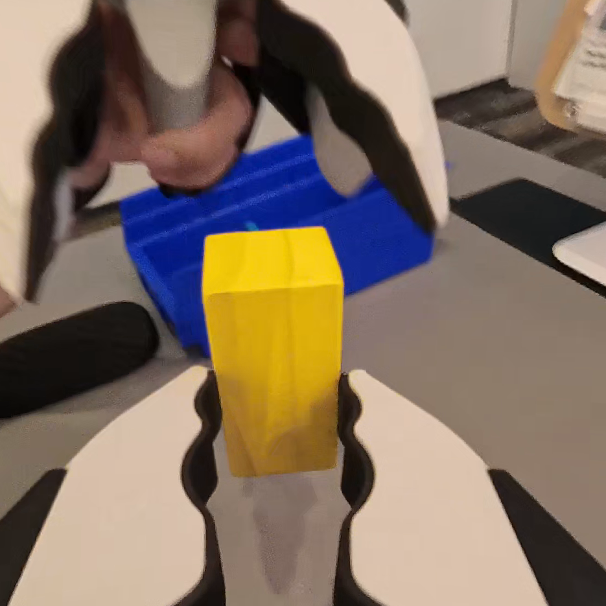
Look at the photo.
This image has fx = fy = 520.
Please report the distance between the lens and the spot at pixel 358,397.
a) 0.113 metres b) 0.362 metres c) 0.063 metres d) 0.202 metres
a
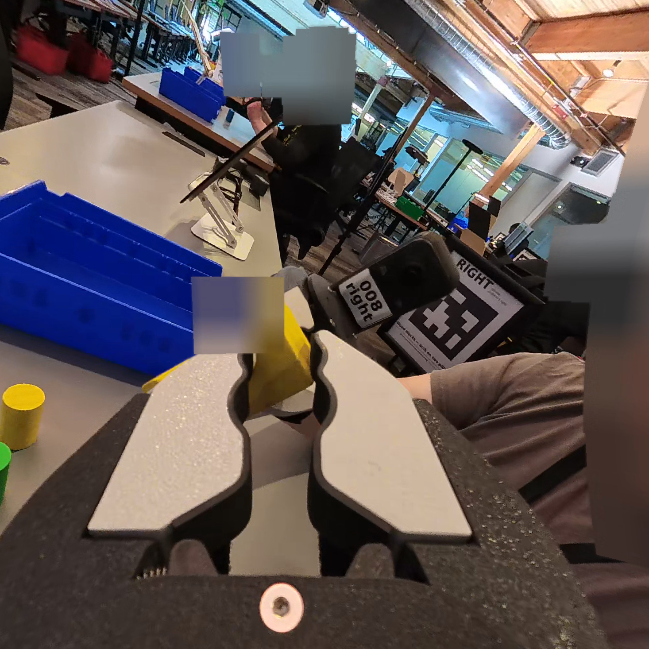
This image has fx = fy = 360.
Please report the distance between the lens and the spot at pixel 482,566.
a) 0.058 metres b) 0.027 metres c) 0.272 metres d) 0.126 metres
a
